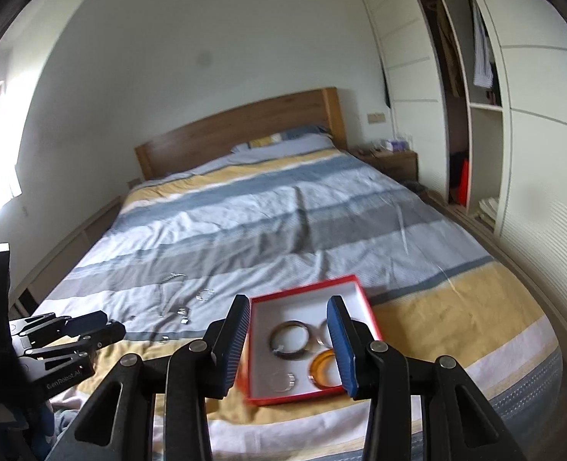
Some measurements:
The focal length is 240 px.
Operator: depth of pixel (289, 178)
Robot: 1199 millimetres
Operator: How far is pixel (93, 187) to pixel (241, 248)?
Robot: 2034 millimetres
Operator: How far into the scene is pixel (241, 248), counting from the camera?
Robot: 674 millimetres
Operator: Given pixel (344, 363) and pixel (425, 275), return the one farther from the camera.
Robot: pixel (425, 275)
Operator: Please tell me the depth of pixel (337, 282) as seen from the camera.
Robot: 426 millimetres
Operator: Length of the straight line joining pixel (169, 351) and pixel (337, 282)?
Robot: 367 millimetres
Operator: Please report the distance between the lens and pixel (169, 351).
Robot: 394 millimetres
Operator: Estimate the distance from the camera to pixel (93, 187).
Robot: 1695 millimetres
